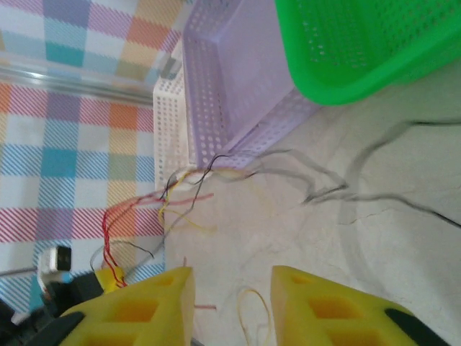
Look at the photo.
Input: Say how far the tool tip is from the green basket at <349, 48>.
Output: From the fingertips, the distance to the green basket at <349, 48> comes to 27.9 cm.
